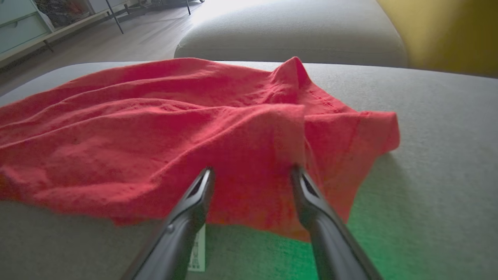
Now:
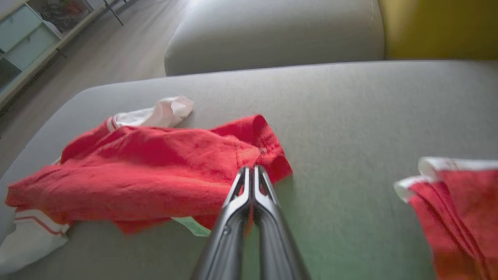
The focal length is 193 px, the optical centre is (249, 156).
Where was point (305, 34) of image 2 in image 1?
[335, 44]
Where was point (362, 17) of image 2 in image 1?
[390, 37]
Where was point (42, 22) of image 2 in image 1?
[36, 11]
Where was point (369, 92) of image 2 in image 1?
[444, 80]
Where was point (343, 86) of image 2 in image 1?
[412, 72]
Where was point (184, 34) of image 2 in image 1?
[204, 28]
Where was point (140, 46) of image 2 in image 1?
[137, 53]
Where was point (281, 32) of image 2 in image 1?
[311, 38]
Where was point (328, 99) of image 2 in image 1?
[401, 80]
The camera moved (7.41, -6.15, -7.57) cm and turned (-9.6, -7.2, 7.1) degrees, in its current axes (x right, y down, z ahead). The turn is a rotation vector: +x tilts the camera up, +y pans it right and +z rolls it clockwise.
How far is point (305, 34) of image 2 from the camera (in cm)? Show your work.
Match in image 1: (335, 44)
Lens distortion: small
Corrected for the turn = (335, 44) rotated by (9.6, 7.2, -7.1) degrees = (360, -29)
Shift in y = -29 - 34 = -63 px
Pixels from centre = -29 - 156 = -185 px
Depth = (focal length * move down - pixels from centre * move ahead) / shift = (193 * (-6.15) - (-185) * (-7.57)) / (-63) = (-1186.95 - 1400.45) / (-63) = -2587.4 / (-63) = 41.1 cm
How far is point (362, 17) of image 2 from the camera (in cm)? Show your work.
Match in image 1: (390, 37)
Lens distortion: too large to triangulate
Estimated depth: about 37.7 cm
